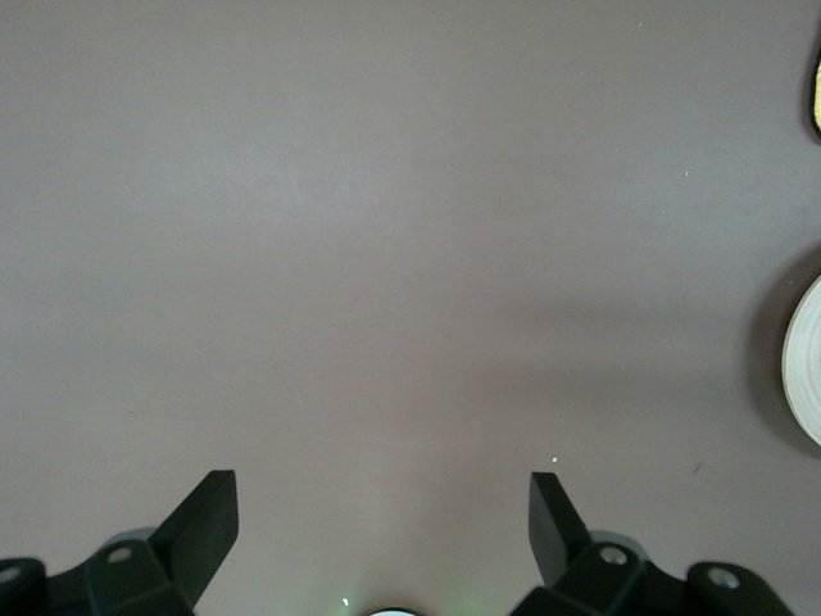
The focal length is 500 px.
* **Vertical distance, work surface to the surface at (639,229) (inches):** 0.0
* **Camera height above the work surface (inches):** 24.8
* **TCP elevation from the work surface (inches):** 18.8
